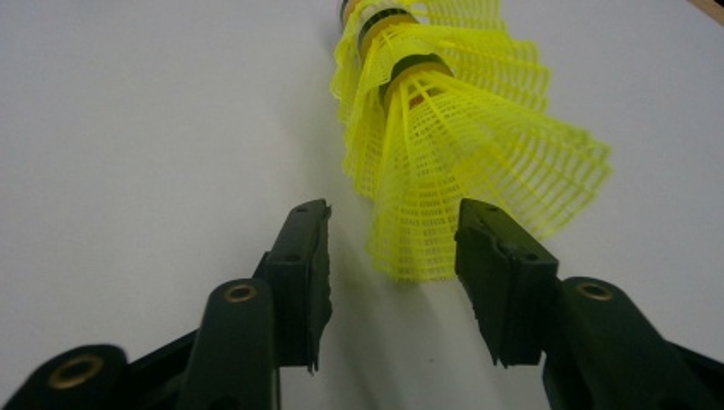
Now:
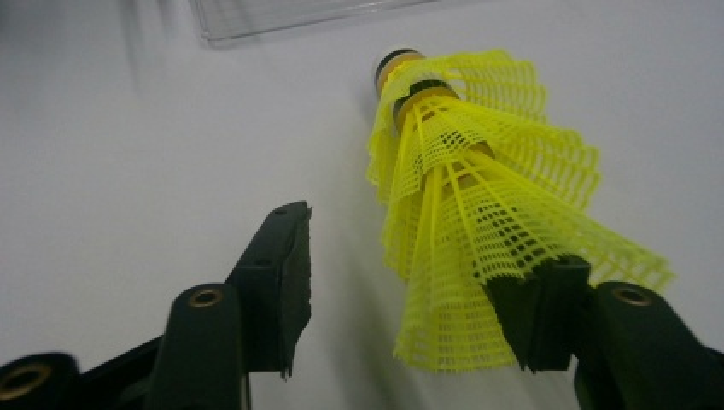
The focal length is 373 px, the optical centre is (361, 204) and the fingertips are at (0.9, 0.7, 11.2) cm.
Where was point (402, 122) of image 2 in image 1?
[365, 50]
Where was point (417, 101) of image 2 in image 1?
[379, 30]
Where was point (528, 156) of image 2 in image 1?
[488, 67]
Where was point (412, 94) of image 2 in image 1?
[374, 22]
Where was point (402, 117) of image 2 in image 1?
[366, 44]
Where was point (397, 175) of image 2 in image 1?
[357, 102]
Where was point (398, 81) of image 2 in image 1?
[364, 9]
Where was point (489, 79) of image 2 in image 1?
[448, 0]
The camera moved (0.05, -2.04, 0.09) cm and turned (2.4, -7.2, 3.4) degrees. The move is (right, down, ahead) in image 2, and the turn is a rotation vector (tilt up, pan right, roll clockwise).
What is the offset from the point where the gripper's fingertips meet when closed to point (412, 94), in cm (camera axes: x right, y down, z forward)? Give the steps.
Match in image 1: (374, 22)
Lens distortion: small
Corrected for the turn = (374, 22) rotated by (-2.4, 7.2, -3.4) degrees = (410, 37)
Disparity in y = 37 - 94 = -57 px
Pixels from centre = 37 - 204 = -167 px
Depth = (focal length * move down - pixels from centre * move ahead) / disparity = (373 * (-2.04) - (-167) * 0.09) / (-57) = (-760.92 - (-15.03)) / (-57) = -745.89 / (-57) = 13.1 cm
Right of the camera = (x - centre x) * depth / focal length = (412 - 361) * 13.1 / 373 = 1.8 cm
Down from the camera = (y - centre y) * depth / focal length = (94 - 204) * 13.1 / 373 = -3.9 cm
From the fingertips = (right, down, depth) - fingertips = (1.8, -3.9, 13.1) - (0.9, 0.7, 11.2) = (0.9, -4.6, 1.9) cm
Between the fingers? no
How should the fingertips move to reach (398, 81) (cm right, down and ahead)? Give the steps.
Match in image 1: (364, 9)
Lens distortion: small
Corrected for the turn = (364, 9) rotated by (-2.4, 7.2, -3.4) degrees = (400, 26)
Disparity in y = 26 - 81 = -55 px
Pixels from centre = 26 - 204 = -178 px
Depth = (focal length * move down - pixels from centre * move ahead) / disparity = (373 * (-2.04) - (-178) * 0.09) / (-55) = (-760.92 - (-16.02)) / (-55) = -744.9 / (-55) = 13.5 cm
Right of the camera = (x - centre x) * depth / focal length = (398 - 361) * 13.5 / 373 = 1.3 cm
Down from the camera = (y - centre y) * depth / focal length = (81 - 204) * 13.5 / 373 = -4.5 cm
From the fingertips = (right, down, depth) - fingertips = (1.3, -4.5, 13.5) - (0.9, 0.7, 11.2) = (0.4, -5.2, 2.3) cm
Between the fingers? no
